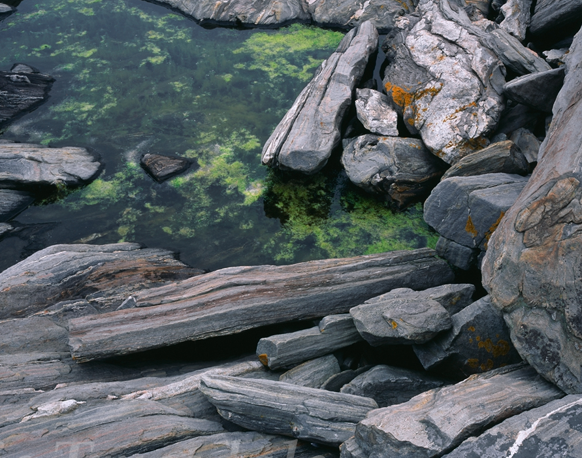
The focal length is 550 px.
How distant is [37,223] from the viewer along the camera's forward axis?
742 cm

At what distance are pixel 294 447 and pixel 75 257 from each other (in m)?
3.73

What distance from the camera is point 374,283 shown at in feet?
19.0

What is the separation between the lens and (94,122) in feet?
29.4

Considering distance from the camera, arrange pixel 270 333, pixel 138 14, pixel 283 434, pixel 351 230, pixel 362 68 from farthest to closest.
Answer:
pixel 138 14 > pixel 362 68 > pixel 351 230 > pixel 270 333 > pixel 283 434

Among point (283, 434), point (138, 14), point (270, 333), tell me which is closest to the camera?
point (283, 434)

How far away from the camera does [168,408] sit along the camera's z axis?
427 cm

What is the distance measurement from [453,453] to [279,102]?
7.08 metres

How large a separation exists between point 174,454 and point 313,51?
825cm

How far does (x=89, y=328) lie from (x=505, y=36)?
6.76 metres

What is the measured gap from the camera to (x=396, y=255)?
243 inches

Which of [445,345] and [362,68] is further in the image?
[362,68]

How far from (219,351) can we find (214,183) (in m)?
3.25

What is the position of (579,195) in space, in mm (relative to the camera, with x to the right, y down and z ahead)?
(1914, -219, 3759)

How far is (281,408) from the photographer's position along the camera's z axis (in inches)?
159

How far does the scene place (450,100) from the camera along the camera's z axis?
7403 millimetres

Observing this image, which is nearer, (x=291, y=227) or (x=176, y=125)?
(x=291, y=227)

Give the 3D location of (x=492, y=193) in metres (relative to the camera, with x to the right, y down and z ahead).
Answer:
(1.98, -0.34, 5.54)

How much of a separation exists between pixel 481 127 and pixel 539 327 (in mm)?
4068

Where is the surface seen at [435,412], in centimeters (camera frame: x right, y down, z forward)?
(90, 115, 343)

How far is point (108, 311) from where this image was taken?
541cm

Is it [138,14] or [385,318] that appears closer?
[385,318]

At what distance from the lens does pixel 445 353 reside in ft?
15.0
